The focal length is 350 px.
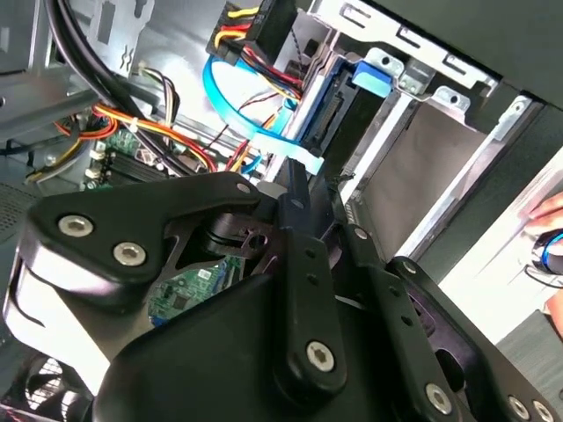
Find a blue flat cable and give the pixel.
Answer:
(217, 99)

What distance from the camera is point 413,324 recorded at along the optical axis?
83 millimetres

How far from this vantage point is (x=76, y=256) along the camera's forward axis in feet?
0.21

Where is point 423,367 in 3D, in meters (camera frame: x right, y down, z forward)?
(0.029, 0.033, 0.071)

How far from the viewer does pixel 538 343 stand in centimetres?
157.2

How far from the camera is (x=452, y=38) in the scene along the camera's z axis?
130 millimetres

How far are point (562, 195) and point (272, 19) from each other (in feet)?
1.14

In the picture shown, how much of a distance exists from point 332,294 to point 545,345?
200.9 cm

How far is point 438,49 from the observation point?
136 mm

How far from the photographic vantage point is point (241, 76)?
304 millimetres

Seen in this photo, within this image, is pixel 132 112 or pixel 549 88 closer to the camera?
pixel 549 88

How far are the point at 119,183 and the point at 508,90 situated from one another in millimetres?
318

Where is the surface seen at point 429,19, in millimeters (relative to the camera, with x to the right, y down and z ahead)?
(55, -70, 128)

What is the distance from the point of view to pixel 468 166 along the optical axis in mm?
159

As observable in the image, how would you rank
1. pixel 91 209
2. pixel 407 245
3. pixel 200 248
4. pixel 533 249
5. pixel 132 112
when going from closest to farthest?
1. pixel 91 209
2. pixel 200 248
3. pixel 407 245
4. pixel 132 112
5. pixel 533 249

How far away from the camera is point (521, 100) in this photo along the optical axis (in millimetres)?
144

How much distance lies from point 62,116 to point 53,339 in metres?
0.22

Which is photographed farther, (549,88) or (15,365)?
(15,365)
